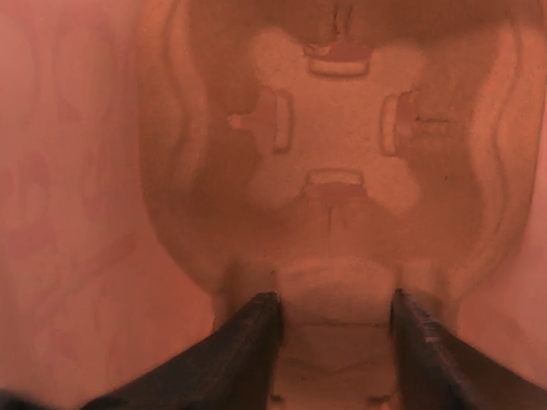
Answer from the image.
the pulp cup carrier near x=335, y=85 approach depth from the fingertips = 0.035 m
